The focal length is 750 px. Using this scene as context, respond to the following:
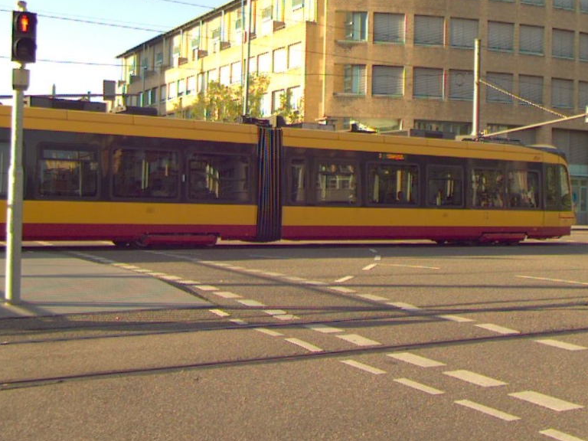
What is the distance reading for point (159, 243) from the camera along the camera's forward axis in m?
18.9

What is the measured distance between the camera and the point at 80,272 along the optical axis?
33.9 ft

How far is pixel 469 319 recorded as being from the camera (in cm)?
848

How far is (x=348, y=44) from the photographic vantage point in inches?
2028

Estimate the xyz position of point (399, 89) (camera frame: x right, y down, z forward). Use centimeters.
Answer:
(720, -877, 5223)

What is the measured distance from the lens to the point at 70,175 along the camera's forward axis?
18.8m

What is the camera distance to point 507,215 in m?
25.3

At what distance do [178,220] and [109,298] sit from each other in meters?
10.7

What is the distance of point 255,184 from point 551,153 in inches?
465

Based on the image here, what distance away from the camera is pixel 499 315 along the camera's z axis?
350 inches

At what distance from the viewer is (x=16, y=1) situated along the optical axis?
8185mm

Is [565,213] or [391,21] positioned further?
[391,21]

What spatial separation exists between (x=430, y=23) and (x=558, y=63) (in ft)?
34.9

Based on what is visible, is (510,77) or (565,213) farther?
(510,77)

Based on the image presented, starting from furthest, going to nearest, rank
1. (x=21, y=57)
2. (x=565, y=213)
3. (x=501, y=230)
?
(x=565, y=213) → (x=501, y=230) → (x=21, y=57)

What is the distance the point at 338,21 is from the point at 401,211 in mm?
42826

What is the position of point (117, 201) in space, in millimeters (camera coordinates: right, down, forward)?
(-4357, -455, 18357)

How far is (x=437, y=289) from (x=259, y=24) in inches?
2422

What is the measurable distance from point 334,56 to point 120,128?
3496 centimetres

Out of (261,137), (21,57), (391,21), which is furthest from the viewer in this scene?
(391,21)

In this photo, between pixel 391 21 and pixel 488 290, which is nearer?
pixel 488 290

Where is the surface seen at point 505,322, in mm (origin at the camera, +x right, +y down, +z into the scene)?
(2269, 1050, 8368)

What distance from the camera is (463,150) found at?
24538mm
